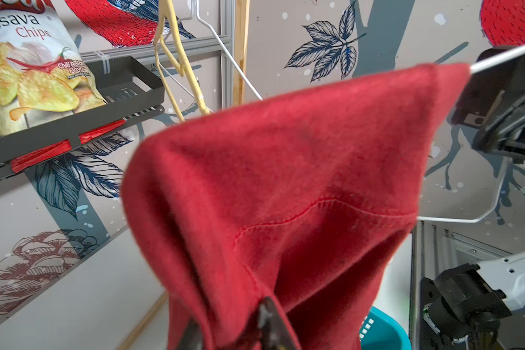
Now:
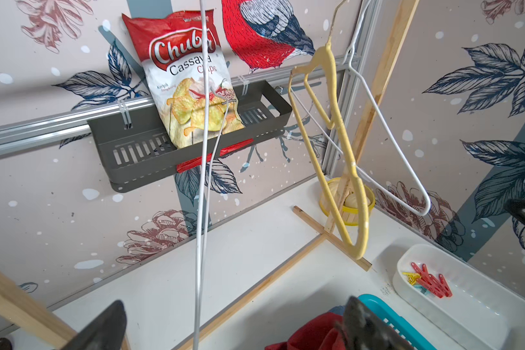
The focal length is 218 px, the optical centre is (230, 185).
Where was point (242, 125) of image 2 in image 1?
[103, 103]
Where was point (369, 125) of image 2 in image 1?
[241, 92]
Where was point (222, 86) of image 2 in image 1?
[63, 56]
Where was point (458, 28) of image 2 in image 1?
[296, 9]
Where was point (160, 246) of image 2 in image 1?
[38, 283]
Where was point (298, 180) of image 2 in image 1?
hidden
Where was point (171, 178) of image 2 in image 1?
[30, 190]
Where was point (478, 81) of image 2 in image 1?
[317, 53]
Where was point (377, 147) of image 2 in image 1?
hidden
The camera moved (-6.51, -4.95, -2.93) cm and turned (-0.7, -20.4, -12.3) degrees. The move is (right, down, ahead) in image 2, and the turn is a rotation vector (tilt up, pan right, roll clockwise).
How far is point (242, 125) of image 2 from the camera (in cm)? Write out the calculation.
Match in image 1: (103, 103)
Lens distortion: small, but non-square pixels can throw off triangulation
Depth ≈ 45.6 cm
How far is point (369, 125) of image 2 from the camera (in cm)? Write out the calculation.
Match in image 1: (241, 92)
Lens distortion: small, but non-square pixels can throw off triangulation
Depth ≈ 44.8 cm
